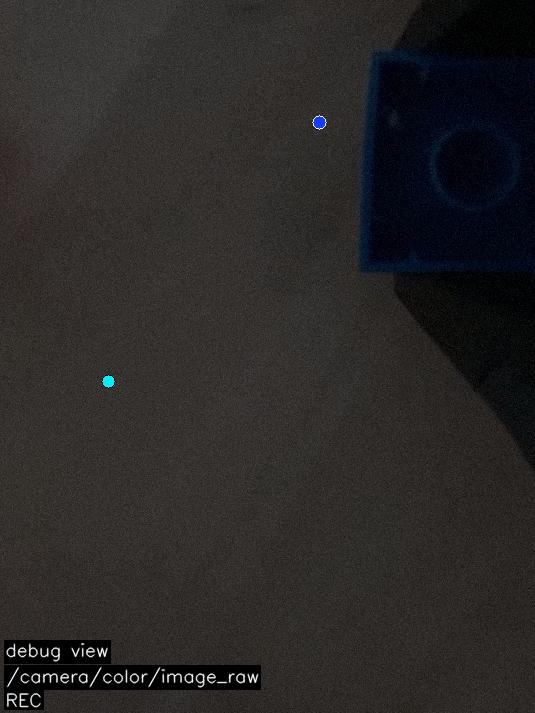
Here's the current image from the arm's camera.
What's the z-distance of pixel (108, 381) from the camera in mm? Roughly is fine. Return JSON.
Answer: {"answer_mm": 124}
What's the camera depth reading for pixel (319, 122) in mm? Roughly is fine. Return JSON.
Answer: {"answer_mm": 110}
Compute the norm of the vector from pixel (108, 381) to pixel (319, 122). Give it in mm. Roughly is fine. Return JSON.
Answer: {"answer_mm": 60}
